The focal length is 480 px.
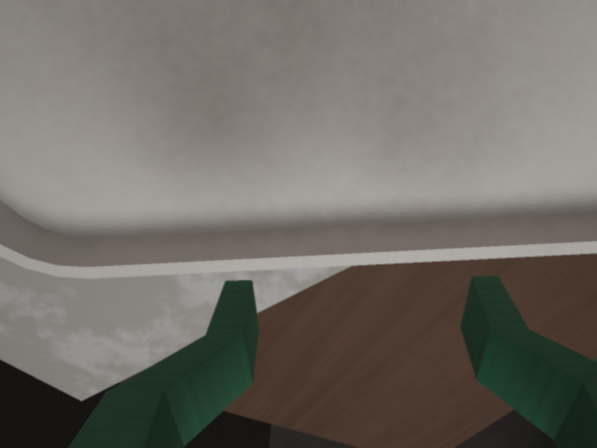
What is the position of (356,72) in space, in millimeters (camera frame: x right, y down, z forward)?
(18, -46, 145)

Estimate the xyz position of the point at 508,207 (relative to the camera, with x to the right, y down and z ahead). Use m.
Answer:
(0.078, -0.006, 0.175)

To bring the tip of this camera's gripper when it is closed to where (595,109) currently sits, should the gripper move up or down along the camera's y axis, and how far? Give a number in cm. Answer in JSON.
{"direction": "up", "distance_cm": 6.0}

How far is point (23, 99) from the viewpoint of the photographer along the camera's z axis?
15.4 centimetres

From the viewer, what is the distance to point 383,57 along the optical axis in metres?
0.141

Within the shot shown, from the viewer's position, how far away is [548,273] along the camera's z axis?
0.665 ft

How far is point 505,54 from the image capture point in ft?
0.457

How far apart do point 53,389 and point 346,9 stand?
1.733 feet

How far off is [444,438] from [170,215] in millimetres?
226

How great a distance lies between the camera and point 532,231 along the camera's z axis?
0.562ft

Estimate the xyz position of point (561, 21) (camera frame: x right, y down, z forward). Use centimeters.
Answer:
(7.4, -5.7, 13.3)

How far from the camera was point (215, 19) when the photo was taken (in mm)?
136

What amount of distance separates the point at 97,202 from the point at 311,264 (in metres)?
0.080

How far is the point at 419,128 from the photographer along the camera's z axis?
0.156 metres

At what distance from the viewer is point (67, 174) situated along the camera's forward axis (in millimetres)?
172

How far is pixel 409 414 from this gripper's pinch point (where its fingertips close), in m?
0.171

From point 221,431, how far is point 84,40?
52.8cm

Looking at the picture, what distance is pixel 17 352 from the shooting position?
0.801ft

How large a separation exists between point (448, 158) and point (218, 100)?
7.8 centimetres

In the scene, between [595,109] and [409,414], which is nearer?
[595,109]

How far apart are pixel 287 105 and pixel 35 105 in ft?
0.256
